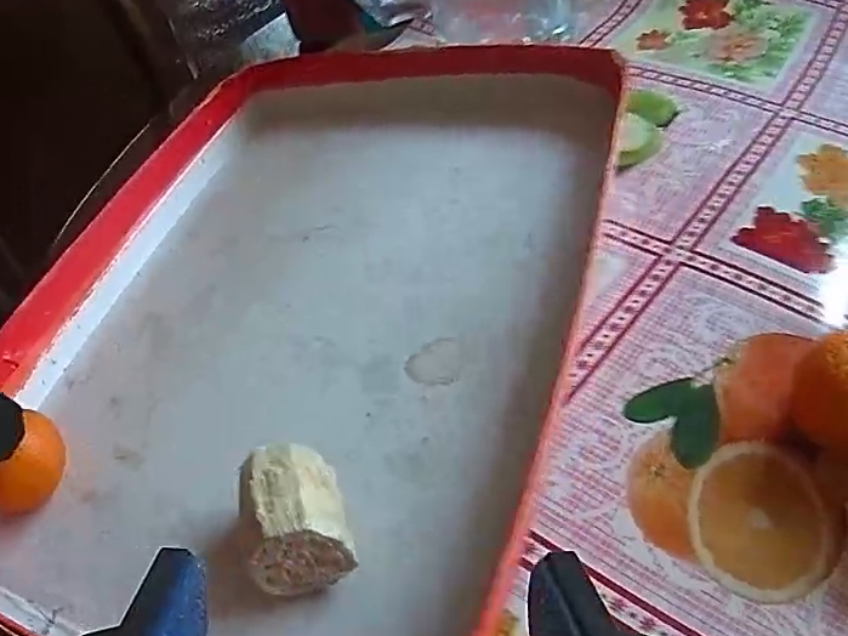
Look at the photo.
Operator: Would you say the beige cut chunk is narrower than 0.04 m?
Robot: yes
Operator: which direction does the beige cut chunk have to move sideways to be centered in the pic?
Robot: right
